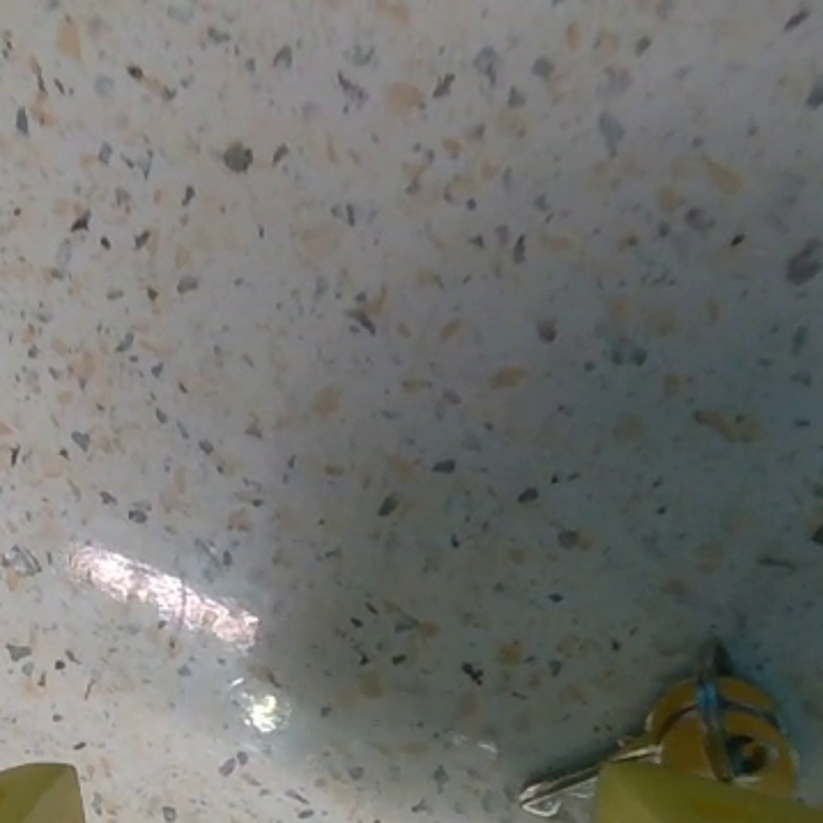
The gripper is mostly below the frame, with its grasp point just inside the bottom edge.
Figure out the distance from the fingertips to the small key near (697, 739). approx. 4.0 cm
